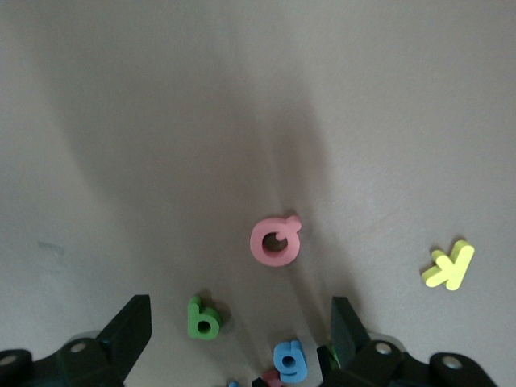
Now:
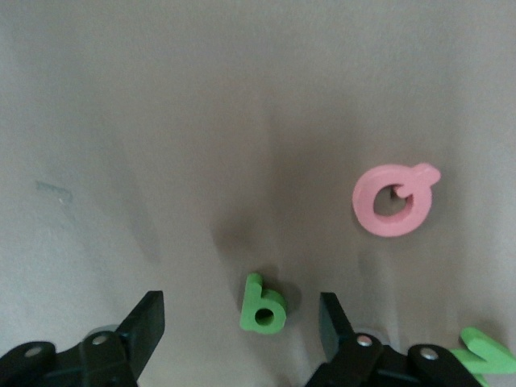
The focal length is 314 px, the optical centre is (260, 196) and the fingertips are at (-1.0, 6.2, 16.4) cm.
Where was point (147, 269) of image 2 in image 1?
[121, 297]
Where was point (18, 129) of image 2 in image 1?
[25, 208]
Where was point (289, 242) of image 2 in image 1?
[214, 273]
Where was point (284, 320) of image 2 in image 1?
[217, 329]
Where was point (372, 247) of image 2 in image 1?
[267, 274]
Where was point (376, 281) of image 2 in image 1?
[273, 298]
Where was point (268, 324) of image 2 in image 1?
[207, 332]
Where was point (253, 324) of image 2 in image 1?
[196, 333]
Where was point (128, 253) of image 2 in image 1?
[107, 287]
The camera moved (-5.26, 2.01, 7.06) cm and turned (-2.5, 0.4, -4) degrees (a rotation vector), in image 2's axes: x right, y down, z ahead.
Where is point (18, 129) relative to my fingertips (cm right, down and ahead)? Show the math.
In image 1: (25, 208)
Lens distortion: small
With the camera's turn undone = (25, 208) rotated by (2.5, -0.4, 4) degrees = (22, 178)
Parallax in y = 178 - 129 = 49 px
Pixels from centre = 178 - 196 = -18 px
Depth = (focal length * move down - pixels from centre * move ahead) / parallax = (314 * 2.01 - (-18) * 7.06) / 49 = (631.14 - (-127.08)) / 49 = 758.22 / 49 = 15.5 cm
Right of the camera ~ -12.1 cm
Down from the camera ~ -3.4 cm
From the fingertips = (right, down, depth) - fingertips = (-12.1, -3.4, 15.5) - (-1.0, 6.2, 16.4) = (-11.1, -9.6, -0.9) cm
Between the fingers? no
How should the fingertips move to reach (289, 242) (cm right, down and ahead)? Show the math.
In image 1: (214, 273)
Lens distortion: small
With the camera's turn undone = (214, 273) rotated by (2.5, -0.4, 4) degrees = (207, 255)
Parallax in x = 207 - 289 = -82 px
Pixels from centre = 207 - 260 = -53 px
Depth = (focal length * move right - pixels from centre * move ahead) / parallax = (314 * (-5.26) - (-53) * 7.06) / (-82) = (-1651.64 - (-374.18)) / (-82) = -1277.46 / (-82) = 15.6 cm
Right of the camera = (x - centre x) * depth / focal length = (289 - 260) * 15.6 / 314 = 1.4 cm
Down from the camera = (y - centre y) * depth / focal length = (242 - 196) * 15.6 / 314 = 2.3 cm
From the fingertips = (right, down, depth) - fingertips = (1.4, 2.3, 15.6) - (-1.0, 6.2, 16.4) = (2.4, -3.9, -0.8) cm
Between the fingers? no
